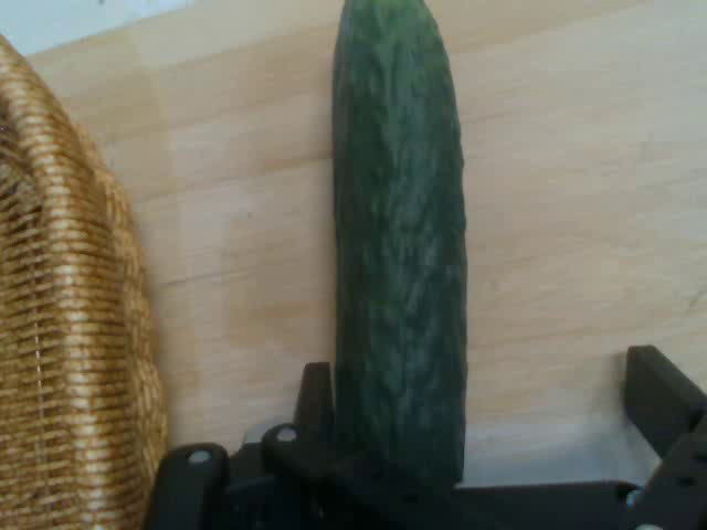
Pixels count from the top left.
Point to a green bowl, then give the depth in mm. There isn't a green bowl in this view.
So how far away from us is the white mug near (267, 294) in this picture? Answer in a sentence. I can't answer that: there isn't a white mug in the photo.
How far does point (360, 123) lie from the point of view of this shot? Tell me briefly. Judging by eye, point (360, 123) is 181 mm from the camera.
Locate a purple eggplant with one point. I can't spot any purple eggplant.
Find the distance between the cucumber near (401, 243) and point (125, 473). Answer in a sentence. The segment joining the cucumber near (401, 243) and point (125, 473) has a length of 86 mm.
